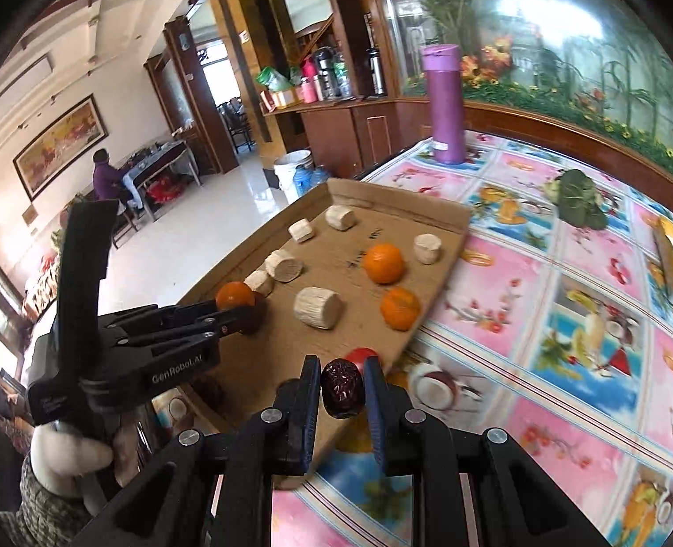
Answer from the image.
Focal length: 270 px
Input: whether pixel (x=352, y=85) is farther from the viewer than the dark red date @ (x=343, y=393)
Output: Yes.
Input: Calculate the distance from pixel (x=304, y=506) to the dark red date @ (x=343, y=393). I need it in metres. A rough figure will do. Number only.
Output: 0.10
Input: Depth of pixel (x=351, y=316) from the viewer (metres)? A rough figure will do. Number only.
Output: 0.23
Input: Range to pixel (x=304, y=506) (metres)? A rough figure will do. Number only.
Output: 0.13
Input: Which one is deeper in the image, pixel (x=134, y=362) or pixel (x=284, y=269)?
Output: pixel (x=284, y=269)
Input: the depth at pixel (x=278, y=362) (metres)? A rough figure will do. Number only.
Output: 0.21
